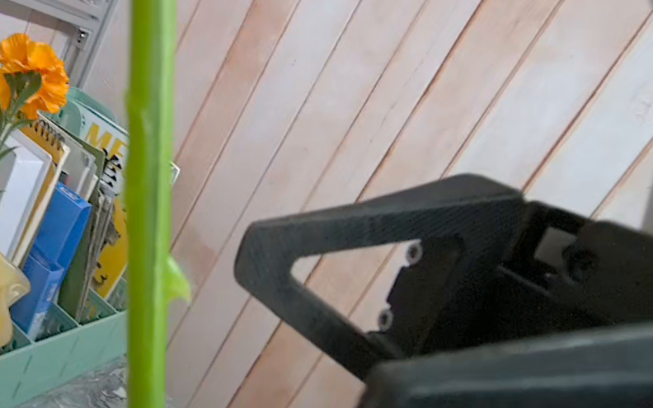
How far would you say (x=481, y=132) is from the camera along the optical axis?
717 mm

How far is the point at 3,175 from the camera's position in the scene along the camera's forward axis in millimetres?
418

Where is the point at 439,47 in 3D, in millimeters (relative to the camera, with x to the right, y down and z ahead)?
(114, -165, 720)

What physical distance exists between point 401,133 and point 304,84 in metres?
0.131

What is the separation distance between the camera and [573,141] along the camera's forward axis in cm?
70.1

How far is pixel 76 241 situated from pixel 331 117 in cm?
35.5

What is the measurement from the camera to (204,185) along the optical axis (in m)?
0.779

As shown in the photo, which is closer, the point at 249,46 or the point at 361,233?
the point at 361,233

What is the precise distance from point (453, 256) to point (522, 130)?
22.71 inches

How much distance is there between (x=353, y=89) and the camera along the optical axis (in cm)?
73.8

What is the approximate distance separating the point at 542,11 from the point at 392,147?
191 millimetres

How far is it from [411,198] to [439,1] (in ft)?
1.972

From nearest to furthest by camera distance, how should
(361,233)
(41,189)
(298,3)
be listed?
1. (361,233)
2. (41,189)
3. (298,3)

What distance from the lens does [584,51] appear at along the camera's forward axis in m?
0.694

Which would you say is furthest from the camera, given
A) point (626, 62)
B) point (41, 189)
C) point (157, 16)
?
point (626, 62)

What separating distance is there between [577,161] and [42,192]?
1.821 feet

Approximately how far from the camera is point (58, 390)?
596mm

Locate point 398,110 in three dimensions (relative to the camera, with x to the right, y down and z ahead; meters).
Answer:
(0.073, -0.103, 0.731)

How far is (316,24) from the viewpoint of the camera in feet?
2.429

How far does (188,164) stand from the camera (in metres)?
0.781

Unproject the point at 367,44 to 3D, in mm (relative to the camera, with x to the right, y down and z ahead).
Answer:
(38, -179, 732)

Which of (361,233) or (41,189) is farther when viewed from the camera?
(41,189)

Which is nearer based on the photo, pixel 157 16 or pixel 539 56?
pixel 157 16
